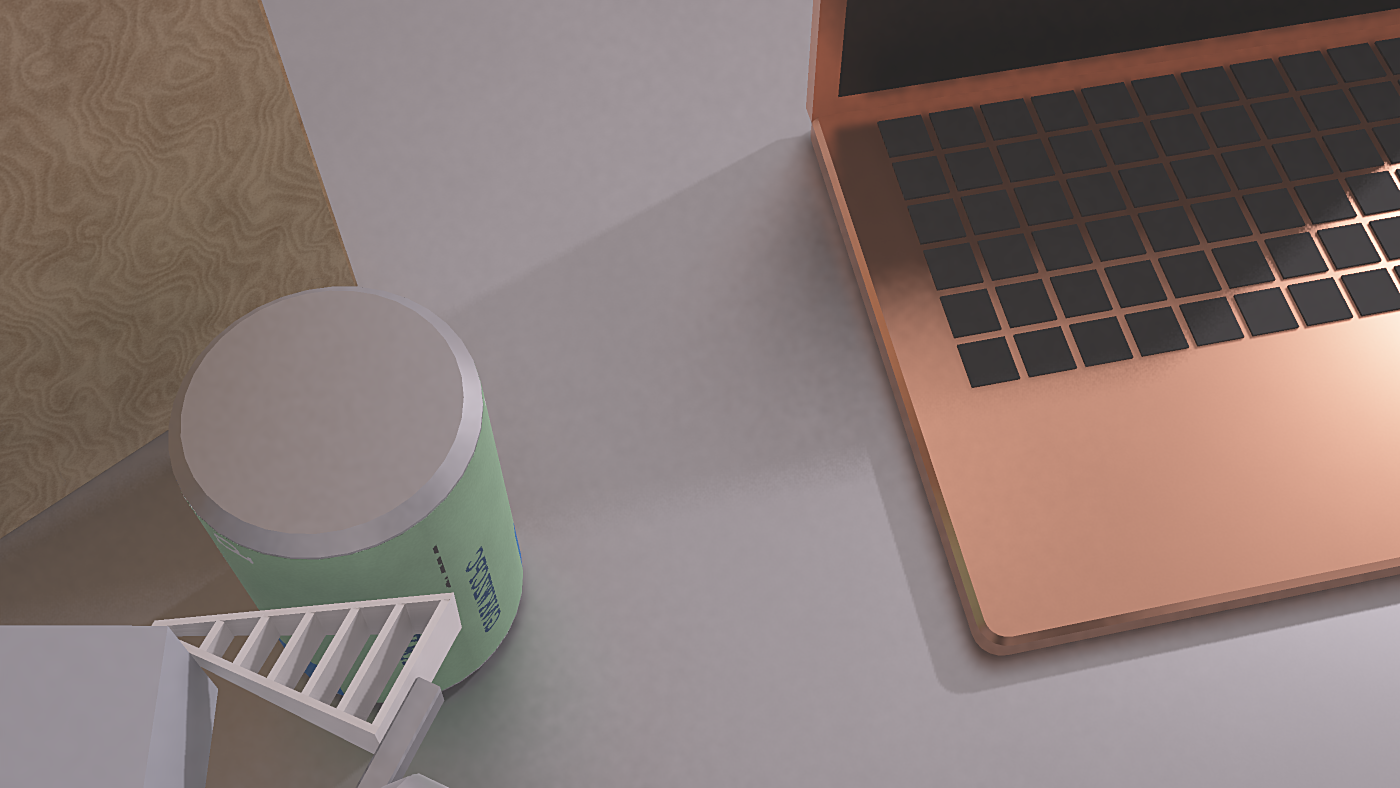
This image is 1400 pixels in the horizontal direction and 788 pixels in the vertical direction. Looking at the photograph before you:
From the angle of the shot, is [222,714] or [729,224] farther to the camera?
[729,224]

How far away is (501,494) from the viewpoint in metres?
0.385

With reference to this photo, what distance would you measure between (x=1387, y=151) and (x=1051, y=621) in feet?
0.732

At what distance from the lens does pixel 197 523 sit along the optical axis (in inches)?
17.70

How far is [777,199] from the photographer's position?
51.5 centimetres

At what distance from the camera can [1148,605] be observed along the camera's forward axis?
0.426m

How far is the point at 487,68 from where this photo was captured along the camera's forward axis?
0.544m

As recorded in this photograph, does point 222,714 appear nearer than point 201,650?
No

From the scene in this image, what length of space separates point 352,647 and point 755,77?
11.89 inches

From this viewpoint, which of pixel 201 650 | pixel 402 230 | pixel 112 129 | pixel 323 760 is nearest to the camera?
pixel 201 650

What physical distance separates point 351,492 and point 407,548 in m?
0.019

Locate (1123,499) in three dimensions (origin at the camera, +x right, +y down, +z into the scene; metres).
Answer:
(0.128, 0.032, 0.444)

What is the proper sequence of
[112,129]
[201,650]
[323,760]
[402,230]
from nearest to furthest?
1. [201,650]
2. [112,129]
3. [323,760]
4. [402,230]

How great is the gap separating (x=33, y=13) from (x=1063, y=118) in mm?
337

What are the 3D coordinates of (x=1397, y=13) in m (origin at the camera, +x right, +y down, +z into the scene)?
(0.257, -0.140, 0.539)

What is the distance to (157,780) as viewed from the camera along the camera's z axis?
284mm

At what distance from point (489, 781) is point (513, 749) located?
0.011 meters

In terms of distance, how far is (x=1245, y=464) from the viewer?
450 mm

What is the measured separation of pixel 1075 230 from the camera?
1.618 ft

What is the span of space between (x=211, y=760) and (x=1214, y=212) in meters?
0.364

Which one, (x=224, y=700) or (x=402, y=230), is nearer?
(x=224, y=700)

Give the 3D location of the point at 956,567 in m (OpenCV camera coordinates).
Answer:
(0.076, 0.052, 0.435)

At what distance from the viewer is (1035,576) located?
16.95 inches
